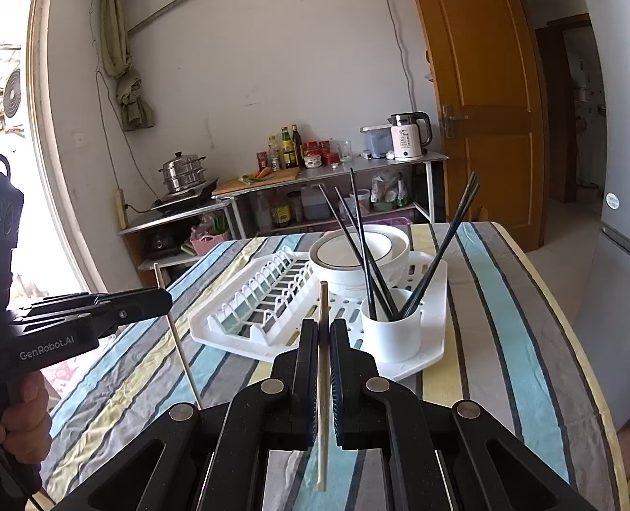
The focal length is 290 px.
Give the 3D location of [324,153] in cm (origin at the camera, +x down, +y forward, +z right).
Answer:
(-61.1, 167.2, 5.2)

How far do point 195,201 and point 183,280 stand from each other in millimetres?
921

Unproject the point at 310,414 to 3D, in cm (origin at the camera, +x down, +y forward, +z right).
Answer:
(4.4, 7.2, -0.1)

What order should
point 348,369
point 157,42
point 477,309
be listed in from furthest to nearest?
1. point 157,42
2. point 477,309
3. point 348,369

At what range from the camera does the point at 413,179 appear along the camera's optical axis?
5.611 feet

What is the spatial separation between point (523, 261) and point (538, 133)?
4.939 feet

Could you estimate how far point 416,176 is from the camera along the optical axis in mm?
1685

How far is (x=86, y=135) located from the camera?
1138 mm

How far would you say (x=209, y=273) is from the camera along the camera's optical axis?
647 millimetres

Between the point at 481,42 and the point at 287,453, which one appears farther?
the point at 481,42

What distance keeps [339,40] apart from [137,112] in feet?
4.470

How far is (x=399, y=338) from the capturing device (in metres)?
0.292

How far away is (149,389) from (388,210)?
1.603 meters

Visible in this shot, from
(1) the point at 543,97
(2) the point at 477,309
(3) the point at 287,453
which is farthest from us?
(1) the point at 543,97

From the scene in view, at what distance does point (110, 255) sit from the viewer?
1344mm

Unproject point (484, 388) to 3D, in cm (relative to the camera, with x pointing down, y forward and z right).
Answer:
(14.3, 25.2, 18.1)

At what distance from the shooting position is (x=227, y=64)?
149.3cm

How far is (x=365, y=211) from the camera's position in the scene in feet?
5.547

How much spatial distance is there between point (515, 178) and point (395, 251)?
1.553 m

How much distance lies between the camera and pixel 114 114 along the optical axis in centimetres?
134.4

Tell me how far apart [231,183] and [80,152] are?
907 mm

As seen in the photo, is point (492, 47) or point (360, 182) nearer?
point (492, 47)
